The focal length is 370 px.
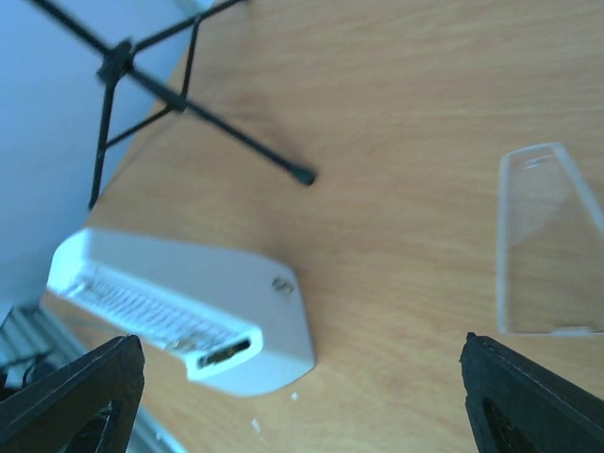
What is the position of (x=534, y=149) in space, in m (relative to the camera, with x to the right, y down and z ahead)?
(0.187, -0.059, 0.293)

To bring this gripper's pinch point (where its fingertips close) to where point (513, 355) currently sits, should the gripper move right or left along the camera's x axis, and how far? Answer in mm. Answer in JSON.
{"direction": "right", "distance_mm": 45}

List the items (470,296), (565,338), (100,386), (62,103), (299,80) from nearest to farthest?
(100,386) < (565,338) < (470,296) < (299,80) < (62,103)

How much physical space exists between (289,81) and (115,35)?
1.487 ft

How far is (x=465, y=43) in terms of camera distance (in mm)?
376

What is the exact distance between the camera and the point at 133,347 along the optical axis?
91 mm

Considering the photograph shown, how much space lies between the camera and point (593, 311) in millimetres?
231

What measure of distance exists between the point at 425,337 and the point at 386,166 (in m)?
0.167

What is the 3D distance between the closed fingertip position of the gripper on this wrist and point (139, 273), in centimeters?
16.4

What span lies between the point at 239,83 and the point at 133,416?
22.54 inches

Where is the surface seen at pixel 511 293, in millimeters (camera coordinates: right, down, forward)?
(150, 49, 260)

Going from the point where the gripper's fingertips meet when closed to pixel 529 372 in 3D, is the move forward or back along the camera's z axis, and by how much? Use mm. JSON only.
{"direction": "back", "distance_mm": 26}

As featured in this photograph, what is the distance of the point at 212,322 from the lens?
0.868 feet

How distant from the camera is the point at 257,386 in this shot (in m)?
0.316

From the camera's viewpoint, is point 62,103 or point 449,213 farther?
point 62,103

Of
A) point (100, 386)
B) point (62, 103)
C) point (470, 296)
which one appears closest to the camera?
point (100, 386)

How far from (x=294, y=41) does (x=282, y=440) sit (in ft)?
1.705

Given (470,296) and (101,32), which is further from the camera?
(101,32)

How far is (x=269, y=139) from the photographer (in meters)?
0.487

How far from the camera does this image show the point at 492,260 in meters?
0.276

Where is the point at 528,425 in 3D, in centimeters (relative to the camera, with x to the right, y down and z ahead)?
(4.2, 3.7, 6.8)

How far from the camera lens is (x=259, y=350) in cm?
27.8

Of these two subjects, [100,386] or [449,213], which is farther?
[449,213]

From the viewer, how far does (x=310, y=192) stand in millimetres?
406

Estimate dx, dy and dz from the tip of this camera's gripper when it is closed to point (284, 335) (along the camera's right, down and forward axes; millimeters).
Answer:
(-13, 57, 208)

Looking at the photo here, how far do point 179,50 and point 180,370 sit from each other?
724 millimetres

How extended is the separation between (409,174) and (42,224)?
0.684 meters
